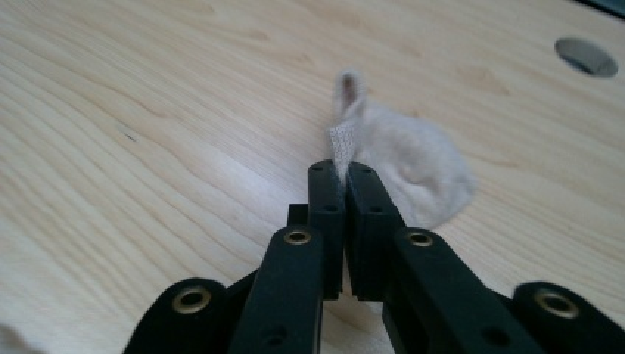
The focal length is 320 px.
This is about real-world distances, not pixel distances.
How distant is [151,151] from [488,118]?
20.3 cm

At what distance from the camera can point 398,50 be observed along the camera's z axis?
0.233m

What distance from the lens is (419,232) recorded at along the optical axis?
7.4cm

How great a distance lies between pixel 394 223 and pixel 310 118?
12.2 centimetres

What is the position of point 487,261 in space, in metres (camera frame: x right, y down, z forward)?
(0.084, 0.041, 0.154)

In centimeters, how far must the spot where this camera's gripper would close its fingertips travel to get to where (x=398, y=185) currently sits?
6.8

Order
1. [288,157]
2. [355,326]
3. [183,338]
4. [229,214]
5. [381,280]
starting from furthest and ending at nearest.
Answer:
[288,157]
[229,214]
[355,326]
[381,280]
[183,338]

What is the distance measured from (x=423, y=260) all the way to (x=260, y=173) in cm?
11.4

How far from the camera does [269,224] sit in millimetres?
152

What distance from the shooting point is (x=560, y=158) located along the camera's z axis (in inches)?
7.66

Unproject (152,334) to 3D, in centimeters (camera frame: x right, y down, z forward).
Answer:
(-2.6, 2.6, 5.2)

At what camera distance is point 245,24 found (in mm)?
230

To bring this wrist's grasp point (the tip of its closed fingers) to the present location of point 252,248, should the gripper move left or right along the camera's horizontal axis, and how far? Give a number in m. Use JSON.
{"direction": "left", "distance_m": 0.036}

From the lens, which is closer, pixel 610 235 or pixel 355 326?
pixel 355 326

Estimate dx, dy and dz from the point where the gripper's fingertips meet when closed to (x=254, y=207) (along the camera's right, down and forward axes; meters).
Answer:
(-0.037, 0.008, 0.043)

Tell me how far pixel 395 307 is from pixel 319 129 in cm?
12.8

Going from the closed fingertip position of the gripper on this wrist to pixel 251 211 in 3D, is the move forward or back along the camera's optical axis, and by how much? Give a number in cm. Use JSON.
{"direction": "forward", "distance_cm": 4.2}

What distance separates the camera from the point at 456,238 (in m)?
0.158

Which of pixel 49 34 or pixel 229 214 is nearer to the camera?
pixel 229 214

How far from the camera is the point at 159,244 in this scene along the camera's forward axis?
14.1 centimetres

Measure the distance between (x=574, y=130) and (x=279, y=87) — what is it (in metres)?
0.194

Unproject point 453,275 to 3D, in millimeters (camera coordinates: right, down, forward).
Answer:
(27, 19, 60)

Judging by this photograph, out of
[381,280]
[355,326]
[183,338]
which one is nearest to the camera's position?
[183,338]

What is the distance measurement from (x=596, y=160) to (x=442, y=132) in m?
0.098

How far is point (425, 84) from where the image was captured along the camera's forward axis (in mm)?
217

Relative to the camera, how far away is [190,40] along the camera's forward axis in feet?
0.702

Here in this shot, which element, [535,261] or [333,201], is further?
[535,261]
